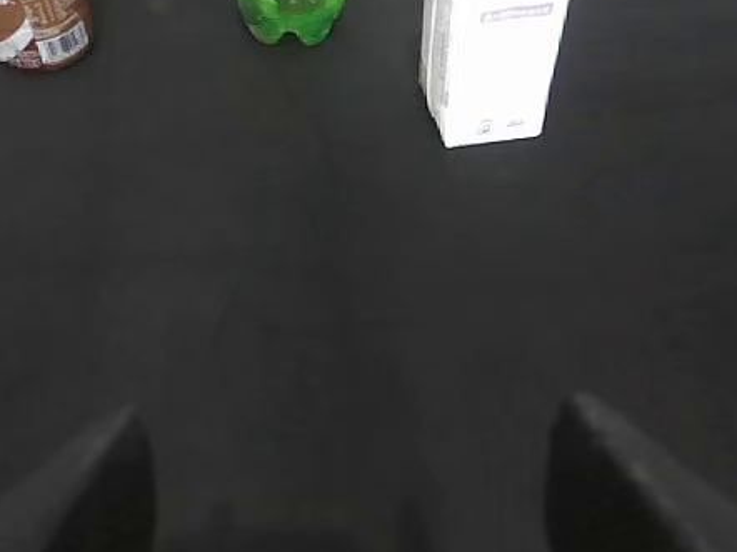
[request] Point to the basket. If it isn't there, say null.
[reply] null
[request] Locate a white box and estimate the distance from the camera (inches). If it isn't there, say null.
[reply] (497, 25), 12.8 inches
